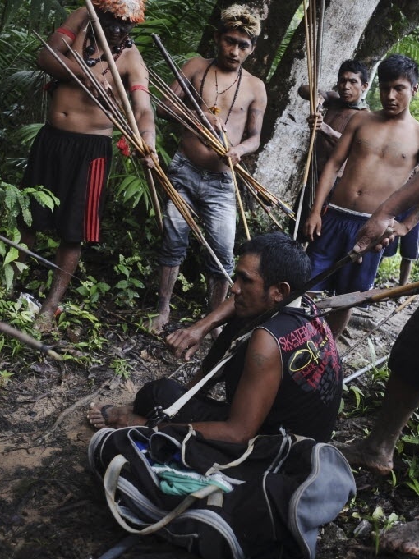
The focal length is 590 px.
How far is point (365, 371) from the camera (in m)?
3.719
